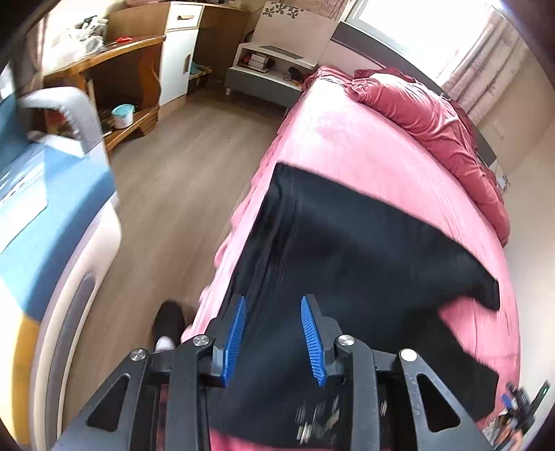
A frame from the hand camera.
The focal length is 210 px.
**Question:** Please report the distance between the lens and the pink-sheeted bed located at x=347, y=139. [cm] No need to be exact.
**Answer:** 48

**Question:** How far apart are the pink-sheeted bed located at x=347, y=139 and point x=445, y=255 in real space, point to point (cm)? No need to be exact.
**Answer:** 36

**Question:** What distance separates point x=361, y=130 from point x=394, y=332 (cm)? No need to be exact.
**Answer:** 57

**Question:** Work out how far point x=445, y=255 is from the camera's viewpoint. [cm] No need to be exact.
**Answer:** 32

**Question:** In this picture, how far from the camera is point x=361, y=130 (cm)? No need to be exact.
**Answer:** 55

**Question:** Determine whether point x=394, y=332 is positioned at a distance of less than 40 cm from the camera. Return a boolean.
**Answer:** true

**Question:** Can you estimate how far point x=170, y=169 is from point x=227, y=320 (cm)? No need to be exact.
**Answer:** 93

